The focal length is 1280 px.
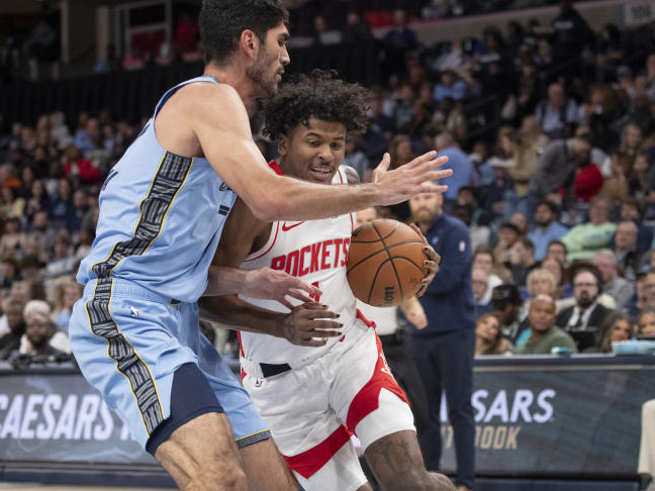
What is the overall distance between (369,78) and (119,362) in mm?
15592

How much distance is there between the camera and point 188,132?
12.0 ft

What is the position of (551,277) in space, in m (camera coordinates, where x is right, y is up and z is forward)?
(1.75, -0.25, 10.11)

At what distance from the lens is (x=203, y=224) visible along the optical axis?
12.5 feet

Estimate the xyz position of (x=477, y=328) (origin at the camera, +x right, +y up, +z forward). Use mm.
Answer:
(1165, -649, 10019)

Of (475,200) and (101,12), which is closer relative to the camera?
(475,200)

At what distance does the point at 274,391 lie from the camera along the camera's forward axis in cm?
471

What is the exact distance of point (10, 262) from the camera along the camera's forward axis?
1487 centimetres

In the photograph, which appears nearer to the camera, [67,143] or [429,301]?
[429,301]

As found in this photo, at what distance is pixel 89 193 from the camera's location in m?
18.3

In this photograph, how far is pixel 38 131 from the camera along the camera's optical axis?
2133 cm

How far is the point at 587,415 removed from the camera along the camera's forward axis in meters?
8.58

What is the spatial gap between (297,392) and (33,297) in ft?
28.4

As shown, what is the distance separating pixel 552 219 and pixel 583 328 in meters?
3.19

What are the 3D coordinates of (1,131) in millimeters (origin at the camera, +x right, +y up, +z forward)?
(-5853, 2044, 22899)

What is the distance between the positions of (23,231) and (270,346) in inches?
542

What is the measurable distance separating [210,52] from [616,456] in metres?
5.42

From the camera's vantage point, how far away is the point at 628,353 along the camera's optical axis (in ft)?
28.3

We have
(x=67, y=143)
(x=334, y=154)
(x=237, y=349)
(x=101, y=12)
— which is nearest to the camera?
(x=334, y=154)

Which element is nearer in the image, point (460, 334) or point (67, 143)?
point (460, 334)

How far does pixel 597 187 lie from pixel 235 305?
32.1ft

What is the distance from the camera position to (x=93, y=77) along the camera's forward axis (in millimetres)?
22567

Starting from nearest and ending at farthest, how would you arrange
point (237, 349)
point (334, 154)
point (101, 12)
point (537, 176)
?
point (334, 154)
point (237, 349)
point (537, 176)
point (101, 12)
